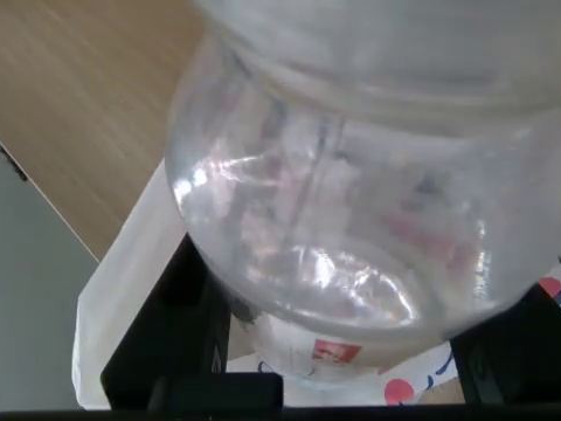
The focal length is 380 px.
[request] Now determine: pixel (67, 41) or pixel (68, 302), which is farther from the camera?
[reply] pixel (68, 302)
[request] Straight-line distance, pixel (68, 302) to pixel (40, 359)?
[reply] around 148 millimetres
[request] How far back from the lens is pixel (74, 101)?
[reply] around 378 millimetres
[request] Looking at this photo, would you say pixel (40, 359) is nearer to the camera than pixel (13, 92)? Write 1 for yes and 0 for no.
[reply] 0
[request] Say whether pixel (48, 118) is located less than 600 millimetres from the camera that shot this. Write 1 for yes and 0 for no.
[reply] 1
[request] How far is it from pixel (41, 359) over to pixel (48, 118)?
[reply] around 814 millimetres
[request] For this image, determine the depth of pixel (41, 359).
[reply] around 936 millimetres
